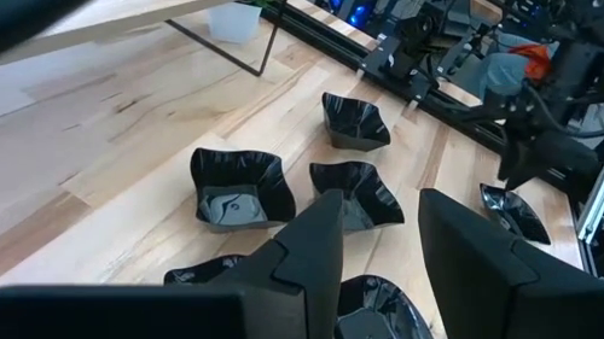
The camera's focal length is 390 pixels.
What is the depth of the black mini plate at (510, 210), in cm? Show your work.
Real size: about 11.3 cm
Edges: (481, 190), (550, 239)
Size in pixels = sqrt((550 - 481)^2 + (239 - 190)^2) = 85 px
Depth = focal length * real size / size in pixels = 390 * 11.3 / 85 = 51.8 cm
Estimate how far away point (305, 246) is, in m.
0.071
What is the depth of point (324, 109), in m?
0.528
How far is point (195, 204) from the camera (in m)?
0.365
